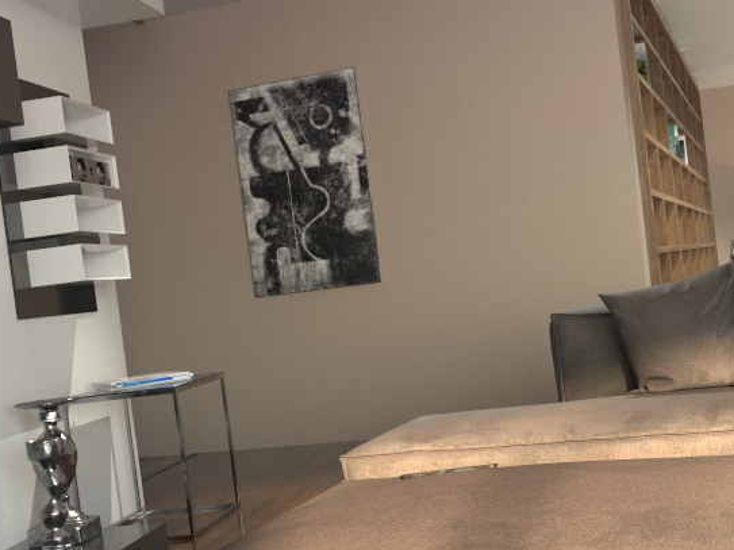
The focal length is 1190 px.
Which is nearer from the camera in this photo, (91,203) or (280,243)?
(91,203)

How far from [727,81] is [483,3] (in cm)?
699

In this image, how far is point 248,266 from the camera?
265 inches

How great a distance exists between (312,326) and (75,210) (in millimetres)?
2440

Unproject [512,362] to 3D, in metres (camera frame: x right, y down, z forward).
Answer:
(0.77, 0.46, 6.24)

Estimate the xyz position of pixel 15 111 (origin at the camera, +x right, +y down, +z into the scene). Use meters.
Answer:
(-1.06, -0.49, 3.63)

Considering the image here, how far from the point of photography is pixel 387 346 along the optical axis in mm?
6475

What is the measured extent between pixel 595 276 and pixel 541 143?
737 mm

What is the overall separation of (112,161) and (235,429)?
7.94 ft

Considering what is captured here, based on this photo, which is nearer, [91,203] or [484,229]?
[91,203]

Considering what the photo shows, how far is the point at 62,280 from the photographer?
4.37 m

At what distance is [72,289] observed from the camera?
4.74 m

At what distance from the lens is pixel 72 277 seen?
4361 millimetres

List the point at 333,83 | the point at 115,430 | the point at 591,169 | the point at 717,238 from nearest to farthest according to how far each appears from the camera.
1. the point at 115,430
2. the point at 591,169
3. the point at 333,83
4. the point at 717,238

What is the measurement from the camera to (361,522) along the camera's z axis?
205 centimetres

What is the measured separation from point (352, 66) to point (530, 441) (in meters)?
3.76

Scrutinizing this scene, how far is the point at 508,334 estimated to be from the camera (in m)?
6.25

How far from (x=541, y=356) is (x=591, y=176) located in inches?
37.8

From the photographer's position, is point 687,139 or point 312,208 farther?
point 687,139

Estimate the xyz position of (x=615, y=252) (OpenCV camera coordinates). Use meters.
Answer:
(1.26, -0.11, 6.05)

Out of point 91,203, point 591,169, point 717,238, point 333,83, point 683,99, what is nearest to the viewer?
point 91,203

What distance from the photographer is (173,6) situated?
6.62 meters

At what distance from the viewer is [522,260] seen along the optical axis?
6.21 metres
